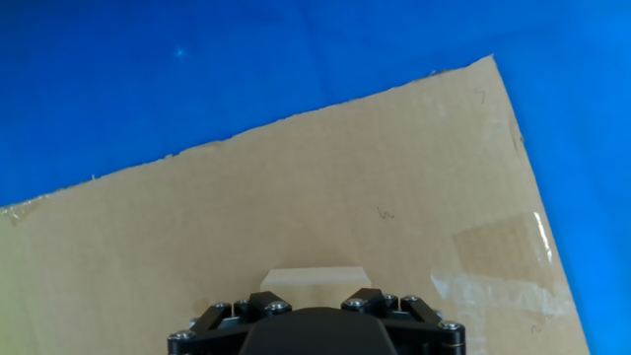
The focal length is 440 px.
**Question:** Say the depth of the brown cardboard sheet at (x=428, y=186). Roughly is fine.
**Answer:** 0.30 m

